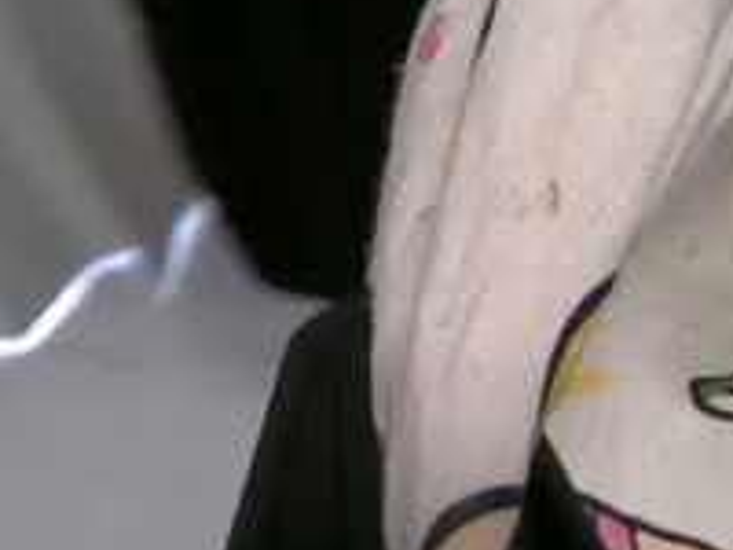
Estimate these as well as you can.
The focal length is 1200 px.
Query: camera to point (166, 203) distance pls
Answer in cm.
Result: ~157 cm
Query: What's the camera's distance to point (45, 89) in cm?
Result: ~135 cm
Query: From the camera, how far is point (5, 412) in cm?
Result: ~140 cm
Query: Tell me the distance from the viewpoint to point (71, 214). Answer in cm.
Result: ~149 cm
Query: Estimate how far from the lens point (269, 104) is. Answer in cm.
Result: ~76 cm
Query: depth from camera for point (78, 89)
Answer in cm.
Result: ~139 cm
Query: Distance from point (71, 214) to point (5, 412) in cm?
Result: ~27 cm
